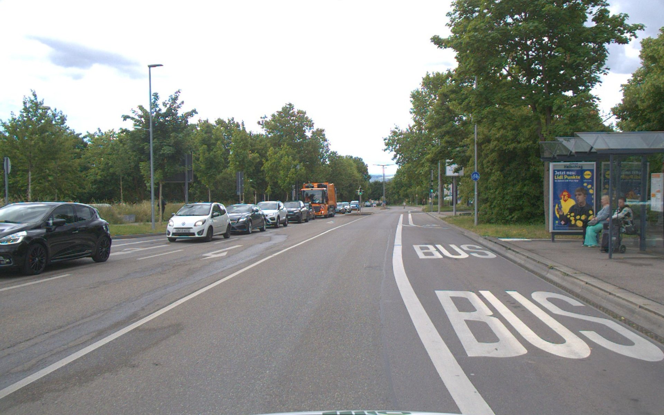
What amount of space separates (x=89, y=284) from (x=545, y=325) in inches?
290

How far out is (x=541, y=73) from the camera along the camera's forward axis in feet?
68.6

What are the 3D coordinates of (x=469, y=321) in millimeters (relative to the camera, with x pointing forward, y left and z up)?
(7033, -1658, -1404)

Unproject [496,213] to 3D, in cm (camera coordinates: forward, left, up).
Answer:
(2626, -746, -42)

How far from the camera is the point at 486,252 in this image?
15.3 m

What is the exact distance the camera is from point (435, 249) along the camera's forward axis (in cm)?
1626

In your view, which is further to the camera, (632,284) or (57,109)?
(57,109)

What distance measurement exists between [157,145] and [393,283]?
2235 cm

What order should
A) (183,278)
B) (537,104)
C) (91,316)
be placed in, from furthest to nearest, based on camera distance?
(537,104)
(183,278)
(91,316)

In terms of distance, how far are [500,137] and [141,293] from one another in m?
20.9

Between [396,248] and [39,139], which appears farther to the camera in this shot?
[39,139]

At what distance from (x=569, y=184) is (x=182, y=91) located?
2106 cm

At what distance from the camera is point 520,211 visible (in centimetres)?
2529

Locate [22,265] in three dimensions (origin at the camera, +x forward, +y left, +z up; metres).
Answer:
(10.76, 6.06, -1.12)

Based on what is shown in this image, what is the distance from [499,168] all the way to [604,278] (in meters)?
16.9

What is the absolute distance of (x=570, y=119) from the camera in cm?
1837

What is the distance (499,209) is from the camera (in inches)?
1028

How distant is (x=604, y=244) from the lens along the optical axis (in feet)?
44.7

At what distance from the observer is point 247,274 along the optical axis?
36.2 ft

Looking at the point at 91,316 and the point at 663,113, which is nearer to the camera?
the point at 91,316

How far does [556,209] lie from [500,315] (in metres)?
10.4

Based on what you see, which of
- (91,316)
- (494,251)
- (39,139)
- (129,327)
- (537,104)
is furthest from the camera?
(39,139)

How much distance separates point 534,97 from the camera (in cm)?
2023
